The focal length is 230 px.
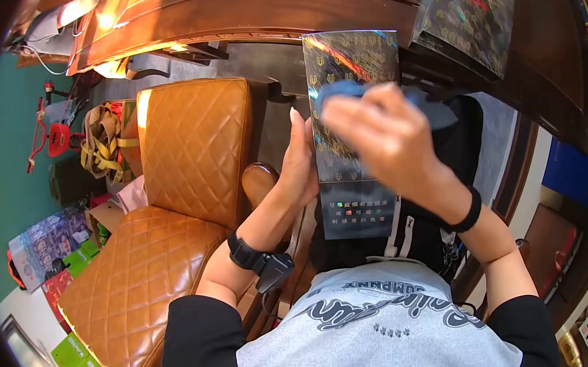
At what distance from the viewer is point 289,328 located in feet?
0.601

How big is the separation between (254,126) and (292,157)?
365 mm

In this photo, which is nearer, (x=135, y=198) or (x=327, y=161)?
(x=327, y=161)

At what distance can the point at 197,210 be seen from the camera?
0.674 metres

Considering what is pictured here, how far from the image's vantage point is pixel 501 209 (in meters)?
0.701

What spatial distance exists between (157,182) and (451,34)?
84.0 centimetres

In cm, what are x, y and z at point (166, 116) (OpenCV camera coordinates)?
(-40.1, -21.0, 60.2)

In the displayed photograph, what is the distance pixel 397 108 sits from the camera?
0.177 m

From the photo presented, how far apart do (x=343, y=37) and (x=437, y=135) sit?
0.365 m

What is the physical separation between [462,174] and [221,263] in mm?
531

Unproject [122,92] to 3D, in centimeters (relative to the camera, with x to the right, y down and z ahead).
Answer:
(-130.6, -68.2, 122.1)

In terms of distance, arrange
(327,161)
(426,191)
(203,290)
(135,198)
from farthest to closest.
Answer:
(135,198)
(327,161)
(203,290)
(426,191)

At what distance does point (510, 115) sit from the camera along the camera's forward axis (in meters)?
0.671

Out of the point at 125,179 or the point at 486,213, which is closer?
the point at 486,213

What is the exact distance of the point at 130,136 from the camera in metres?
1.096

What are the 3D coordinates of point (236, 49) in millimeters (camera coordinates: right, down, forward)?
(-290, -644, 931)

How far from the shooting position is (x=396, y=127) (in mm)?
176

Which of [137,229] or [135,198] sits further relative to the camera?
[135,198]

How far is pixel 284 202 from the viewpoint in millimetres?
293

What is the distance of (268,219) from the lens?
301 millimetres

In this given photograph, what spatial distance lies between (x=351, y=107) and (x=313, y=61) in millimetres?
70

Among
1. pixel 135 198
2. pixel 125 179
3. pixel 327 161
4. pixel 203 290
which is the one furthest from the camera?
pixel 125 179

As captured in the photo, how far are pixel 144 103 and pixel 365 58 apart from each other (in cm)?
73.4
